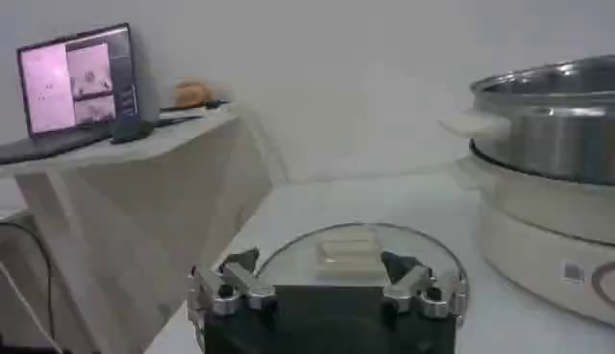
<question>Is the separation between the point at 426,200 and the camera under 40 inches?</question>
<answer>Yes.</answer>
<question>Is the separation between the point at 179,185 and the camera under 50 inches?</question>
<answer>Yes.</answer>
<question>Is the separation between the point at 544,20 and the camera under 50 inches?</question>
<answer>Yes.</answer>
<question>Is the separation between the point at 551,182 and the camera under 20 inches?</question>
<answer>Yes.</answer>
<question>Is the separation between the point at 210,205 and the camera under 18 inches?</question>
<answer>No.</answer>
